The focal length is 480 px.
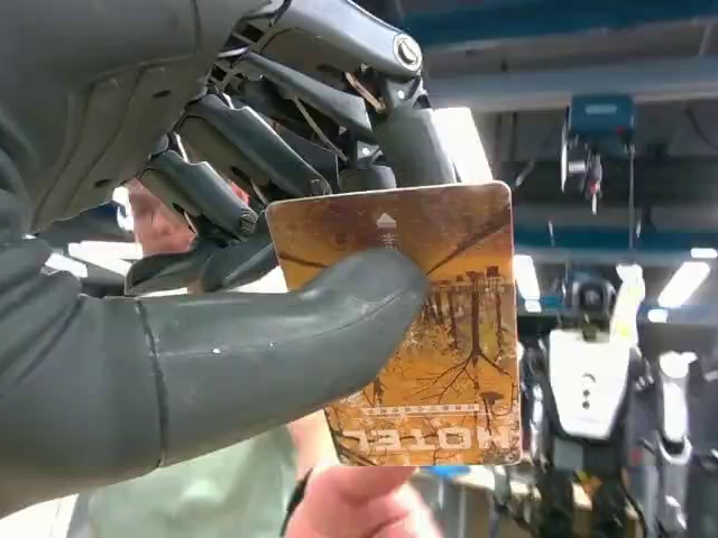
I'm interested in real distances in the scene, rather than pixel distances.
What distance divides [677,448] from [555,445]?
38.8 centimetres

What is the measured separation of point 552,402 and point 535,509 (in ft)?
1.309

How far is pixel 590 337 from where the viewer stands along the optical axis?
175.3 cm

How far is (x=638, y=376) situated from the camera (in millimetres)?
1672

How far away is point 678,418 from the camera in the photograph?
155.0 centimetres

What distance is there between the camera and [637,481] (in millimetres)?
1629

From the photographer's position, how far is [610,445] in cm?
163.1

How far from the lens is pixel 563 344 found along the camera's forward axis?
1.758 meters

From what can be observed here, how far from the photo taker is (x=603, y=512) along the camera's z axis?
1.592 metres

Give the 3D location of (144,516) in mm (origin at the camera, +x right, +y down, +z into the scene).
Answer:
(-299, 346, 687)

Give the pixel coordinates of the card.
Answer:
[436, 325]

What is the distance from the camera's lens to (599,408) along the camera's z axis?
5.345ft

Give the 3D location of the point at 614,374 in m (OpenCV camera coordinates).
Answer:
(0.915, 0.381, 1.654)
